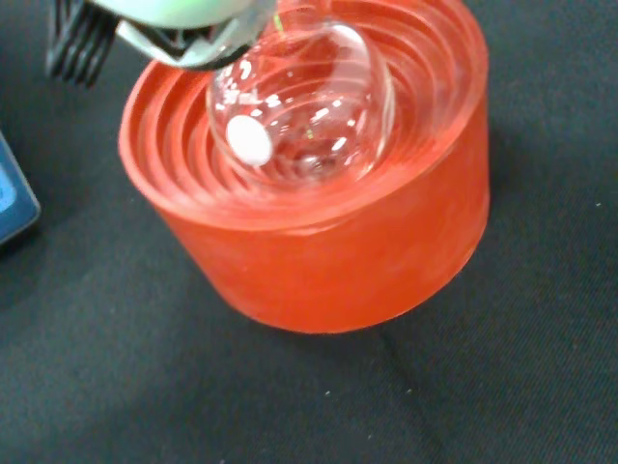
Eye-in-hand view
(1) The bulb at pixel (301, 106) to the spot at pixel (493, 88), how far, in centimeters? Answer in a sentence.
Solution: The distance of the bulb at pixel (301, 106) from the spot at pixel (493, 88) is about 8.7 cm.
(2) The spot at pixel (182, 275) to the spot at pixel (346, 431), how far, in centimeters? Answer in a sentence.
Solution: The distance of the spot at pixel (182, 275) from the spot at pixel (346, 431) is about 7.3 cm.
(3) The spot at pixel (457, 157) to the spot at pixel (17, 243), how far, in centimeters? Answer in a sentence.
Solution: The distance of the spot at pixel (457, 157) from the spot at pixel (17, 243) is about 16.2 cm.
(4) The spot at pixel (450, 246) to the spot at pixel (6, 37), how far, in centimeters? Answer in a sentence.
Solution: The distance of the spot at pixel (450, 246) from the spot at pixel (6, 37) is about 27.5 cm.
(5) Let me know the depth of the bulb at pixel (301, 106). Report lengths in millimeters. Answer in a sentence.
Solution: The range from the camera to the bulb at pixel (301, 106) is 144 mm.
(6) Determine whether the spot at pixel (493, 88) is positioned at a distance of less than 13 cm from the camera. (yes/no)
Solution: no
